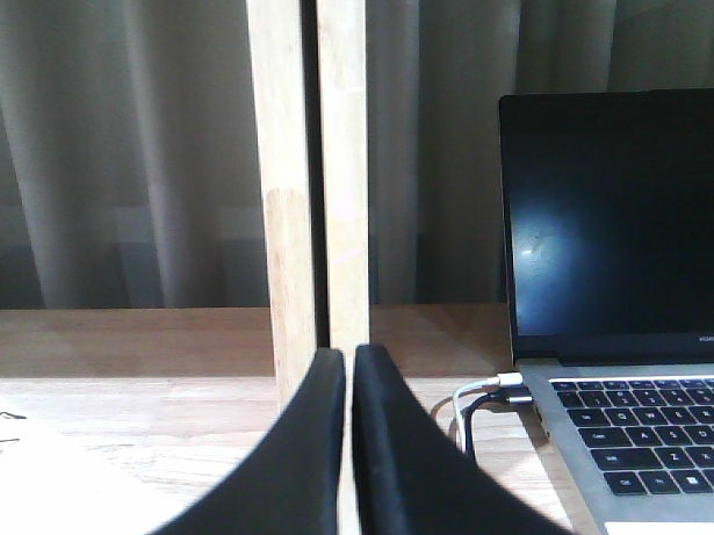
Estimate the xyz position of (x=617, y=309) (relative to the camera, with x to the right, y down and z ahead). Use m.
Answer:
(0.200, 0.032, 0.452)

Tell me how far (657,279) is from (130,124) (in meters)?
0.509

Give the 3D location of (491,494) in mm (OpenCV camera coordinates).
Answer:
(16, 27, 70)

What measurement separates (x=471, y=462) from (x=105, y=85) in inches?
23.63

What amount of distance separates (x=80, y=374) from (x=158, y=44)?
12.59 inches

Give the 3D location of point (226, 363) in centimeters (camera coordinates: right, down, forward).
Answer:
(-10.8, 8.0, 48.1)

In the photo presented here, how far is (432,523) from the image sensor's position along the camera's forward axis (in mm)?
63

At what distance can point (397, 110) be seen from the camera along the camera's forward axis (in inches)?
22.48

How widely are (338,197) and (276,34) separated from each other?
0.069m

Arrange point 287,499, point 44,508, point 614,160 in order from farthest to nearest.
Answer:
1. point 614,160
2. point 44,508
3. point 287,499

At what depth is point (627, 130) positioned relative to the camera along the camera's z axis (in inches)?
18.28

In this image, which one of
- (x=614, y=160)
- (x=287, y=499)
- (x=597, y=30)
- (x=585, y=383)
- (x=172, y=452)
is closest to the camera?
(x=287, y=499)

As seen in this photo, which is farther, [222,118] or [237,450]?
[222,118]

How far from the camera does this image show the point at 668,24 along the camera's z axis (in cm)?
55.6

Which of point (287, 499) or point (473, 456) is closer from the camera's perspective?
point (287, 499)

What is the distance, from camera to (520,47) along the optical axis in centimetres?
56.3

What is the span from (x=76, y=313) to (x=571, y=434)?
470 mm

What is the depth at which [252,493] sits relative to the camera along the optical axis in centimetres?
6.9

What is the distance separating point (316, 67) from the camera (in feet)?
0.649

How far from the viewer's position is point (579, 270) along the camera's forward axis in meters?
0.454

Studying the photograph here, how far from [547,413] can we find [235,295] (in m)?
0.378

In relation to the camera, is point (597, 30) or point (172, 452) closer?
point (172, 452)

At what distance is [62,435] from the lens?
15.69 inches
